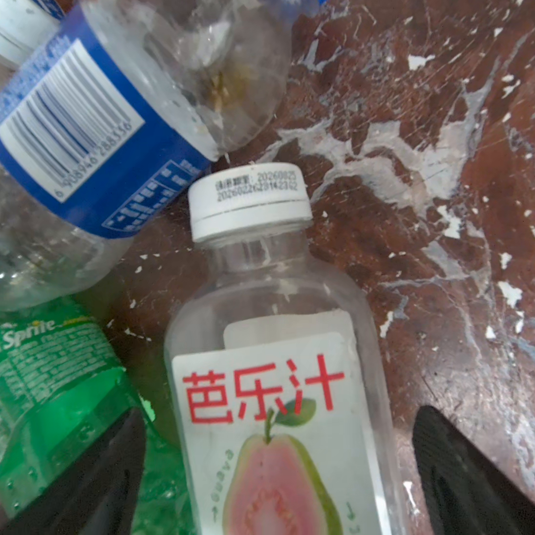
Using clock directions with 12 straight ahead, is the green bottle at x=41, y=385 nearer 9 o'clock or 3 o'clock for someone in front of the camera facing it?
3 o'clock.
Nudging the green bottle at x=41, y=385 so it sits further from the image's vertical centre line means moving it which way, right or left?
Left.
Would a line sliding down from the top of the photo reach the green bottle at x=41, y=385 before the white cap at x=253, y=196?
No.
